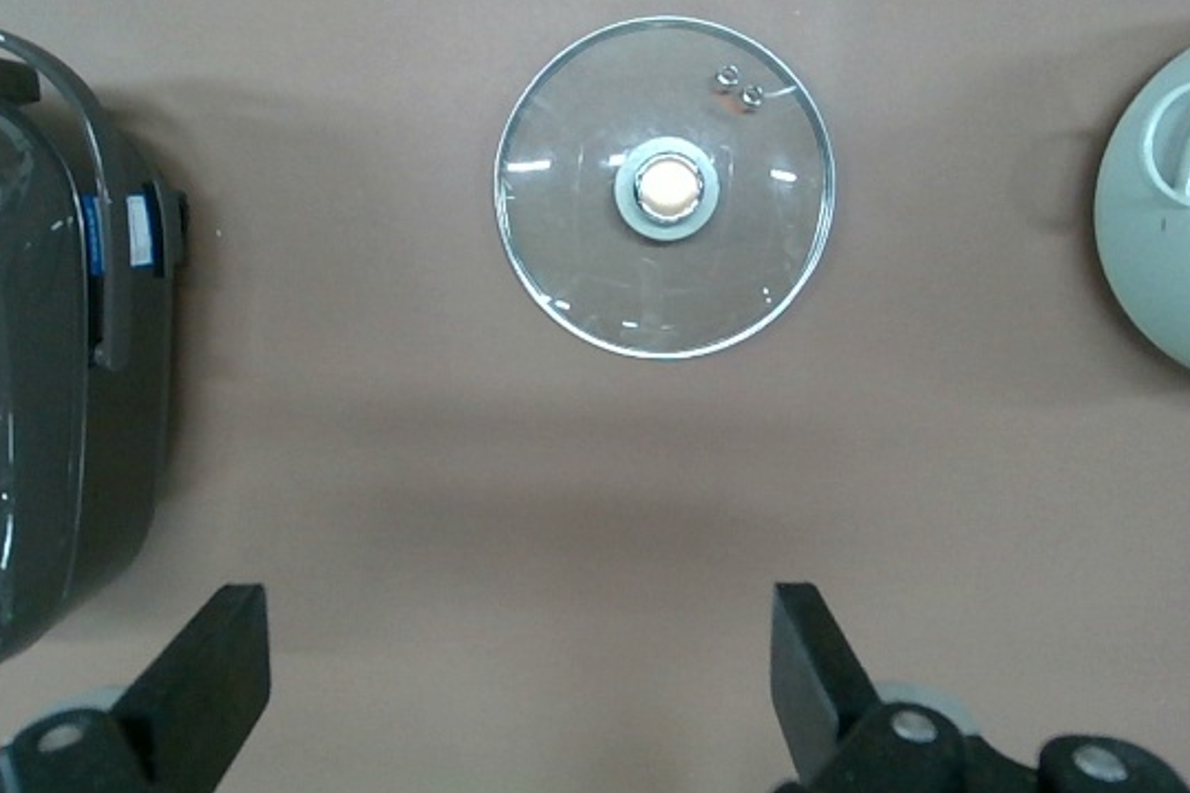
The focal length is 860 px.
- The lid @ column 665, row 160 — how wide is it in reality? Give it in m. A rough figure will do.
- 0.24 metres or so.
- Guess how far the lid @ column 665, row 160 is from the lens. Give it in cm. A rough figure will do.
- Estimated at 58 centimetres.
